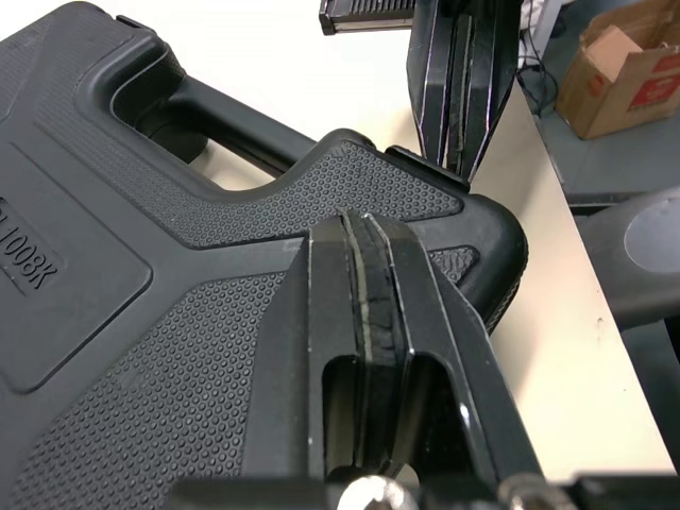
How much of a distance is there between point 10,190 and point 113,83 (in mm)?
56

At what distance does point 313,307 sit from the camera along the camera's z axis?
0.06 metres

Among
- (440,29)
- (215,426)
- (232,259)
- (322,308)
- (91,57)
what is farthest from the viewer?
(91,57)

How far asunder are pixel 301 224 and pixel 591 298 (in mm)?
118

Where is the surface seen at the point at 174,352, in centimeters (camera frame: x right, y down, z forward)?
(-3.8, 2.3, 9.4)

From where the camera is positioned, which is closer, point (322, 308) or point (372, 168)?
point (322, 308)

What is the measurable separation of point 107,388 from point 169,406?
17 millimetres

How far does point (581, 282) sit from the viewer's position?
0.527 ft

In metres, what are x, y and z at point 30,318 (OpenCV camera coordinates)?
(-0.082, 0.018, 0.108)

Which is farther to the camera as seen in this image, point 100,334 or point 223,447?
point 100,334

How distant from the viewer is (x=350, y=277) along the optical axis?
0.07 metres

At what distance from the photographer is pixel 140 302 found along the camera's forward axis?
10.4cm

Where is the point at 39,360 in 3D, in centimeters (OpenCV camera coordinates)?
(-7.3, 2.7, 10.0)

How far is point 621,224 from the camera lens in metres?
0.30

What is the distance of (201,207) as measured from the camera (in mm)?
120

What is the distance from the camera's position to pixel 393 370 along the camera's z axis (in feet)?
0.18

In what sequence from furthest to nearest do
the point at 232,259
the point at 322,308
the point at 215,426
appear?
1. the point at 232,259
2. the point at 215,426
3. the point at 322,308

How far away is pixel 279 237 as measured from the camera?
0.11m

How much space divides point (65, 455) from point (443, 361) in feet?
0.27

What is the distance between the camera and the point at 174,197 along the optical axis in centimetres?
12.4

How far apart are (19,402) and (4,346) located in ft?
0.06

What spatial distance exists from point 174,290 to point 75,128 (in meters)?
0.09

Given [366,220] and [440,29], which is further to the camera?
[440,29]
